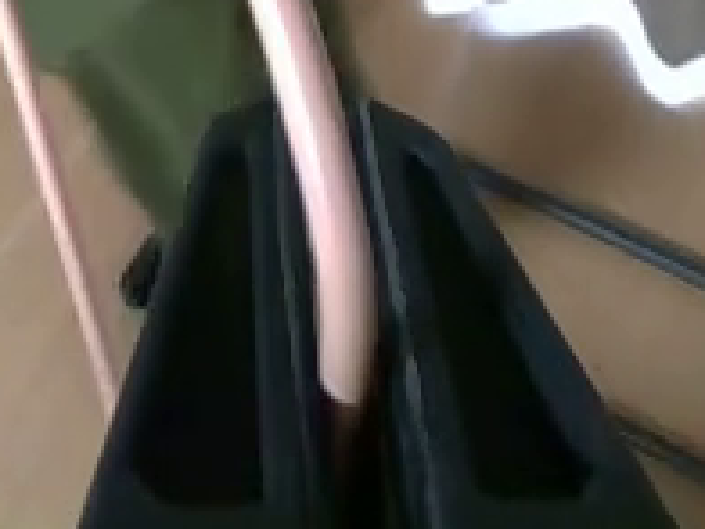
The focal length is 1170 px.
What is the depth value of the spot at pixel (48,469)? It's 109.9 centimeters away.
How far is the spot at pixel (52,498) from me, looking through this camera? It's 109.2 centimeters away.
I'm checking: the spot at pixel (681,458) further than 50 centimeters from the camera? yes
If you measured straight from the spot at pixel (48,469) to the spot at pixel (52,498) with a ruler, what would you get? roughly 2.7 centimeters
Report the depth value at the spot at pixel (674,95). Roughly 109.9 centimeters.
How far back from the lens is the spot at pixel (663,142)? 108.5 centimeters, roughly.
